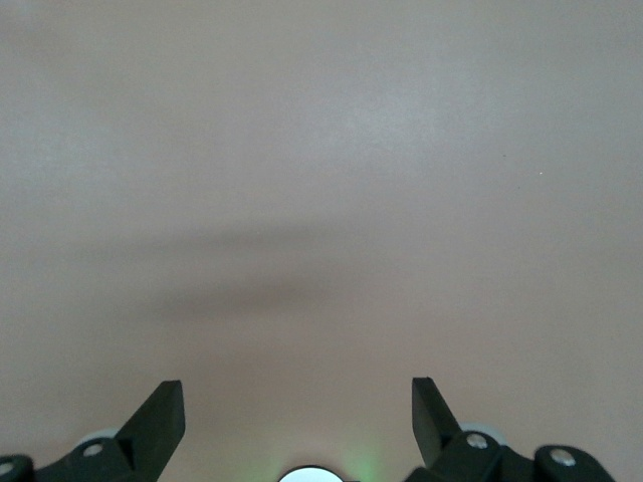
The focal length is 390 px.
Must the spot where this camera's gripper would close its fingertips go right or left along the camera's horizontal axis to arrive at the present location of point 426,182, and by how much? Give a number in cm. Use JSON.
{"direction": "right", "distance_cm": 17.4}

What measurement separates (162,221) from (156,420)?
0.56 meters

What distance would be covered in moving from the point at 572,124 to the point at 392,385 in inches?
20.37

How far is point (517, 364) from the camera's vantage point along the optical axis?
0.67 metres

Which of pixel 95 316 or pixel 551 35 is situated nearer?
pixel 551 35

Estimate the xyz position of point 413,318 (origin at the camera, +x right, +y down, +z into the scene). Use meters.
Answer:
(0.152, 0.130, 0.662)

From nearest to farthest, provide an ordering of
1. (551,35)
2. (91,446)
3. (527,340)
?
(91,446) → (551,35) → (527,340)

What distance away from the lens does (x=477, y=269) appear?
2.110ft

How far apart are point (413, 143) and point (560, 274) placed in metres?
0.33

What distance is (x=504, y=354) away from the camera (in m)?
0.67

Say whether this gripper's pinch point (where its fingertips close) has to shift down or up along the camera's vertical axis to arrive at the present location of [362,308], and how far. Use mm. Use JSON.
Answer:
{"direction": "down", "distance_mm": 53}

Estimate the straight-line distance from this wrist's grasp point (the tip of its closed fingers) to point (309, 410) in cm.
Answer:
58.8

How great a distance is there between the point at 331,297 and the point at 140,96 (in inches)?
17.44

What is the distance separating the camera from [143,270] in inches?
25.87

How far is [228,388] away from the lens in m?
0.69

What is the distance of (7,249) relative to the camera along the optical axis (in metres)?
0.65

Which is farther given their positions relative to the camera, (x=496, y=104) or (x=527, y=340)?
(x=527, y=340)

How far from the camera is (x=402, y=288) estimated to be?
0.65 metres

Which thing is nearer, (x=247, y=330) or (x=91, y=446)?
(x=91, y=446)

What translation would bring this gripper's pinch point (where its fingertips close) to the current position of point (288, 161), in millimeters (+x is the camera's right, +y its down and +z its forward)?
(-45, -189, 454)

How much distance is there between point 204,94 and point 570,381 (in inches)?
30.79

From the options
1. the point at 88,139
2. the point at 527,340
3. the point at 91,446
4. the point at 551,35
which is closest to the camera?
the point at 91,446

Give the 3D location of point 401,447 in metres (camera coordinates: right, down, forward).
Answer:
(0.142, 0.376, 0.709)

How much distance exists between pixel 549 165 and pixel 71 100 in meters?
0.76

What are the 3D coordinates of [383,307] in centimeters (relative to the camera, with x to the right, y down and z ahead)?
(10.0, 11.1, 65.9)

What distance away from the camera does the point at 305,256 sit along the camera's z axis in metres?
0.65

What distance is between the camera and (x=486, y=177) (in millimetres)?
615
